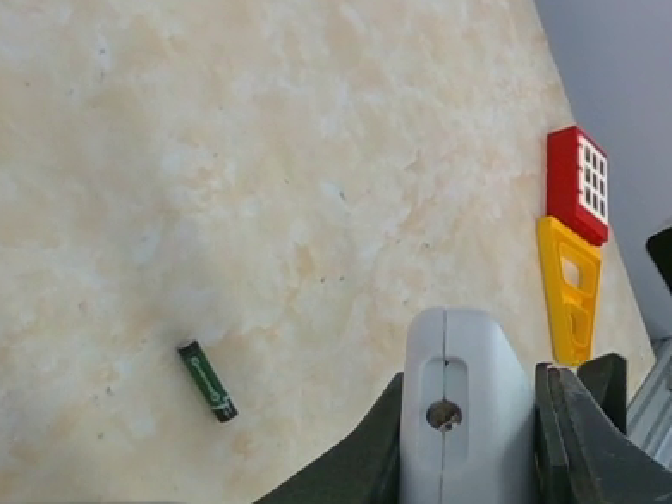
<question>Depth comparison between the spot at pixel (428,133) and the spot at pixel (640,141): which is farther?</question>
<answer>The spot at pixel (640,141)</answer>
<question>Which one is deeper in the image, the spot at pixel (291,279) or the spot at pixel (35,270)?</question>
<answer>The spot at pixel (291,279)</answer>
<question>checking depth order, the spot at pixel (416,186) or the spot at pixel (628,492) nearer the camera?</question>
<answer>The spot at pixel (628,492)</answer>
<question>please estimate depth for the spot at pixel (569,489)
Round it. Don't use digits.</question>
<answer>Nine centimetres</answer>
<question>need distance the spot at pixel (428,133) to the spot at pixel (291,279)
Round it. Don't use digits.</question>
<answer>Nineteen centimetres</answer>
